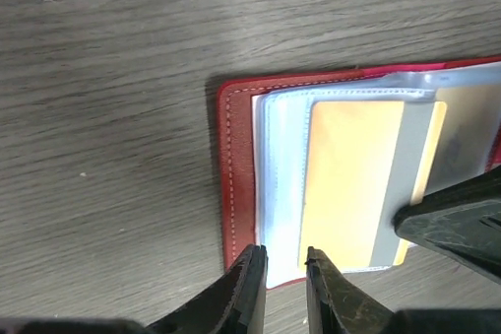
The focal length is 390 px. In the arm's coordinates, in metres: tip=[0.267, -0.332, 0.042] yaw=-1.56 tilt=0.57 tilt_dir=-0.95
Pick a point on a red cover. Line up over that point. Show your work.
Red cover: pixel (235, 95)
Going straight down, the gripper lands at: (265, 228)
Error right in the picture ≈ -0.007 m
Error up in the picture ≈ 0.057 m
Picture right, in the arm's axes = (cos(yaw), sin(yaw)) = (cos(-1.56), sin(-1.56)) = (0.011, -1.000)
Picture up, in the arm's axes = (-sin(yaw), cos(yaw)) = (1.000, 0.011)
Move = error right * picture right + error up * picture up = -0.007 * (0.011, -1.000) + 0.057 * (1.000, 0.011) = (0.057, 0.008) m
Goal = tip + move = (0.267, -0.332) + (0.057, 0.008) = (0.324, -0.324) m
Distance to move = sqrt(0.057^2 + 0.008^2) = 0.058 m
Lined up to begin with (within 0.02 m)? 0.058 >= 0.02, so no
